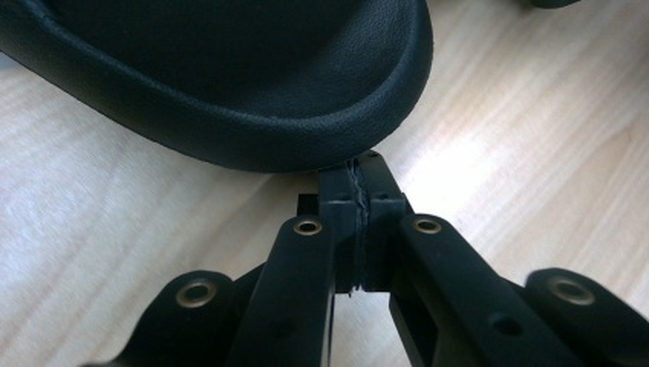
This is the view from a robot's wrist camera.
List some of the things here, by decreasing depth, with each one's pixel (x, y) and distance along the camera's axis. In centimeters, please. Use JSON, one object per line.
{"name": "black leather padded object", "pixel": [239, 84], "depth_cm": 7.6}
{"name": "black plastic part", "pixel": [286, 320], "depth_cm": 5.8}
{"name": "black plastic part", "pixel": [478, 317], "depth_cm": 5.7}
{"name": "black plastic part", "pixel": [605, 331], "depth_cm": 5.6}

